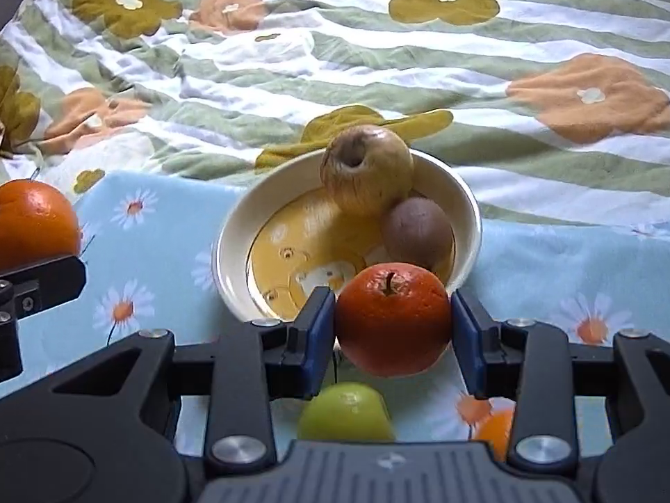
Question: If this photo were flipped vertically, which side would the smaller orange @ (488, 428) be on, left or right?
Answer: right

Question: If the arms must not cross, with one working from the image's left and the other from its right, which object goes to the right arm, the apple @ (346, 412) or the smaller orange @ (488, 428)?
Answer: the smaller orange

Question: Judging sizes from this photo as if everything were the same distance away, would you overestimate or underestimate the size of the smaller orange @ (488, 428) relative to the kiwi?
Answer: overestimate

